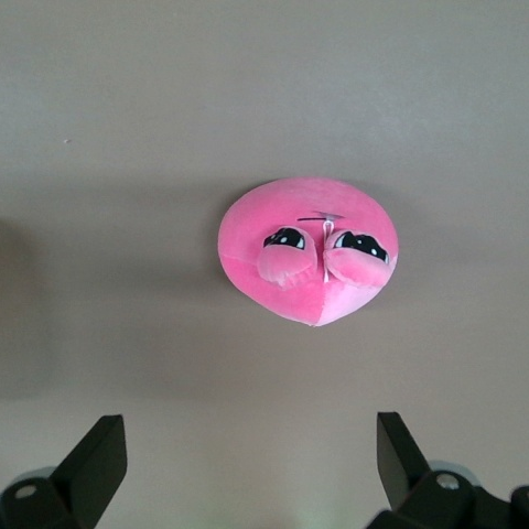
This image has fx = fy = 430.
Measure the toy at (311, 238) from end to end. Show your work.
True size ≈ 14.9 cm
Endpoints: (270, 308), (345, 183)
Size in the image = √((345 - 270)² + (308 - 183)²) = 146 px
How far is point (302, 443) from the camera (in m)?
0.610
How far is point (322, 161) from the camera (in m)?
0.501
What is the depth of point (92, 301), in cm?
55.6
